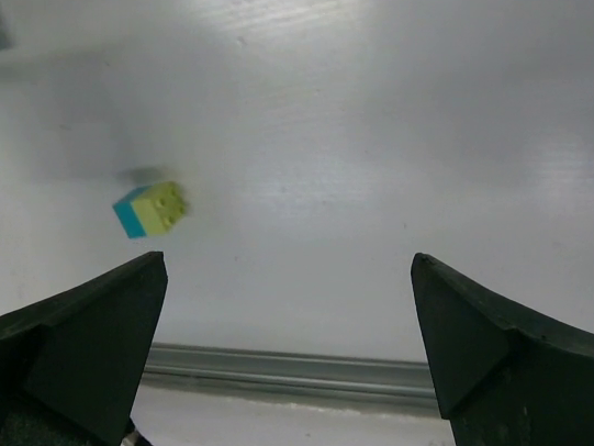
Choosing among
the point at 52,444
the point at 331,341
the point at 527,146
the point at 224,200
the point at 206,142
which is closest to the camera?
the point at 52,444

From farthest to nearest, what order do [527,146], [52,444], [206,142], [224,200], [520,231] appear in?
1. [224,200]
2. [206,142]
3. [520,231]
4. [527,146]
5. [52,444]

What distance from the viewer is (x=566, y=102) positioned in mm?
241

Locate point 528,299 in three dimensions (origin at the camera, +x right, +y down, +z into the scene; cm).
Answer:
(17.0, 5.6, 31.2)

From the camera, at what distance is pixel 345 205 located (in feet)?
1.038

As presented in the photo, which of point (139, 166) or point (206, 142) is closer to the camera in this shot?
point (206, 142)

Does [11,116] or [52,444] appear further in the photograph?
[11,116]

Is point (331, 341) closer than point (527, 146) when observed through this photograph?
No

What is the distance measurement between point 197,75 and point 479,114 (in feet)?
0.620

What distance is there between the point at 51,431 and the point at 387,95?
24.2cm

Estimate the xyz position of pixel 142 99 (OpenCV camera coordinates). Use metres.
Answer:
(-0.116, -0.092, 0.320)

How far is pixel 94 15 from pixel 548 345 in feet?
1.098

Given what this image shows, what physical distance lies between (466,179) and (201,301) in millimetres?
263

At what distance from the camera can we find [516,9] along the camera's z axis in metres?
0.225

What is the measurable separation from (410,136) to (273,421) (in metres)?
0.342

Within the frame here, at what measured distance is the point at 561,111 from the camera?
0.244m

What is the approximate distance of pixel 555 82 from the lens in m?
0.237

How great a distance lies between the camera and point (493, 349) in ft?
0.279

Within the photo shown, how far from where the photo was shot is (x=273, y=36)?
269 millimetres

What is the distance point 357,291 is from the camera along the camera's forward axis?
0.354 meters

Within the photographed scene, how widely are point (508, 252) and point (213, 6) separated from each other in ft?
0.847

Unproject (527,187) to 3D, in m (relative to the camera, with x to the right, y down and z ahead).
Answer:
(0.148, -0.023, 0.272)

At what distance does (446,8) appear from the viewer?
9.22 inches
